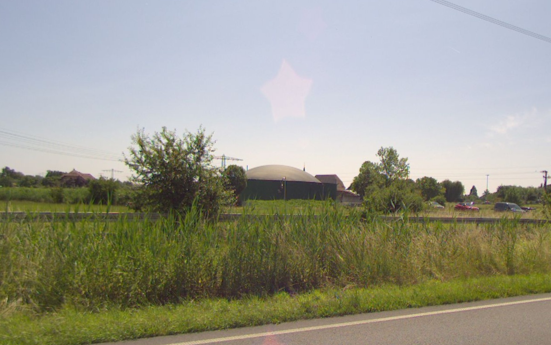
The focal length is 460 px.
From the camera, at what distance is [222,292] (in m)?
8.05

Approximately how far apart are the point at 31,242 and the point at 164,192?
27.4 feet

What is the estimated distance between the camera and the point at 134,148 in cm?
1703

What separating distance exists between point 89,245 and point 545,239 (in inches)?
507

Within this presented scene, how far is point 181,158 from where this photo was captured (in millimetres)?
16338

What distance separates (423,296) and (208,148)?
1051 cm

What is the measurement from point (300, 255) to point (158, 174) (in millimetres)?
8912

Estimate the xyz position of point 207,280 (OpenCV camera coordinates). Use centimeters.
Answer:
(-118, 180, 790)

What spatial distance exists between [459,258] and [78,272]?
8.34m

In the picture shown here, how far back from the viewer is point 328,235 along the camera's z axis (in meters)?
9.80

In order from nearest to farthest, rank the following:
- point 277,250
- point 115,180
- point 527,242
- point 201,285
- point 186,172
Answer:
1. point 201,285
2. point 277,250
3. point 527,242
4. point 186,172
5. point 115,180

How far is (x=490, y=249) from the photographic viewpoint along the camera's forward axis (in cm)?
1245

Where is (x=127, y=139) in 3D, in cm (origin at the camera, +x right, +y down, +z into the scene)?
(-536, -112, 1713)

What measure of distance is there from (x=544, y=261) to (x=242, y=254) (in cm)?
921

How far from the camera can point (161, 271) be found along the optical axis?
25.2ft

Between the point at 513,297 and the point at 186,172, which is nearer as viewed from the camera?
the point at 513,297

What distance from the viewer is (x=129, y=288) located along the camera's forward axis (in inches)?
295

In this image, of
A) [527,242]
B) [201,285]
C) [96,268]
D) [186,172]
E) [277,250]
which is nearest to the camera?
[96,268]

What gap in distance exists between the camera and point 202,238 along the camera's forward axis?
8481 mm

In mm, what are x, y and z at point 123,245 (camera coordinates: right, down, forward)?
(-2717, 1257, 8251)

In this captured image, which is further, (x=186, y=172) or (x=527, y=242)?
(x=186, y=172)

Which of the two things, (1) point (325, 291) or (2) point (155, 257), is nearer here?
(2) point (155, 257)

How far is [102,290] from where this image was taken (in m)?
7.30
